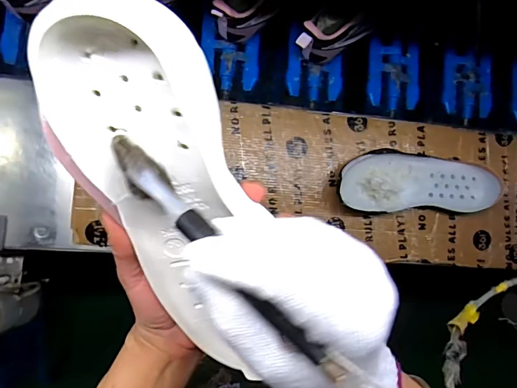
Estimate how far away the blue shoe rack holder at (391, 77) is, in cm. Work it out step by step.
Edge pixels: (395, 41), (394, 112)
True size ≈ 12.0 cm
Size in pixels = √((395 − 394)² + (112 − 41)²) = 71 px
Focal length ≈ 380 px
Depth = focal length × true size / size in pixels = 380 × 12.0 / 71 = 64.2 cm
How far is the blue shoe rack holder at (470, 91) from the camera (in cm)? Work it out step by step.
Edge pixels: (466, 55), (466, 123)
True size ≈ 12.0 cm
Size in pixels = 123 − 55 = 68 px
Depth = focal length × true size / size in pixels = 380 × 12.0 / 68 = 67.1 cm
